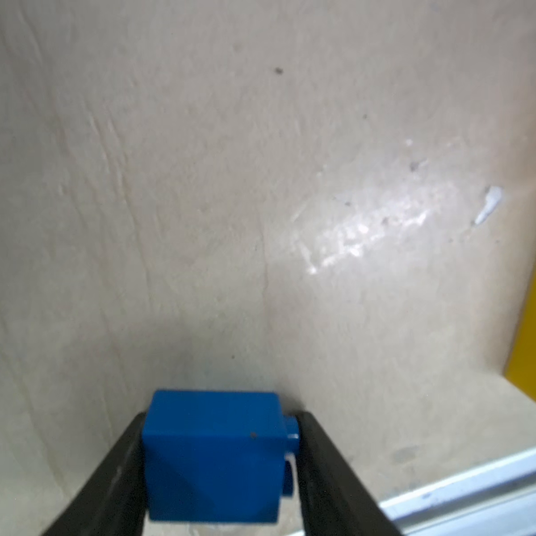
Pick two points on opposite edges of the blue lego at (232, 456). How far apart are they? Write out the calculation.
True size ~ 3.8 cm
Edges: (144, 455), (286, 458)
Apparent size = sqrt((286 - 144)**2 + (458 - 455)**2) = 142 px
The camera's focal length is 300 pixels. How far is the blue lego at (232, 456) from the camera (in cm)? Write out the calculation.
Depth = focal length * true size / apparent size = 300 * 3.8 / 142 = 8.0 cm
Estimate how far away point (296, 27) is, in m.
0.068
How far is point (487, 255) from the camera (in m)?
0.082
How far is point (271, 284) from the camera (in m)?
0.085
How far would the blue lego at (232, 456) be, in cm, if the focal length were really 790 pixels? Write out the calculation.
Depth = focal length * true size / apparent size = 790 * 3.8 / 142 = 21.1 cm
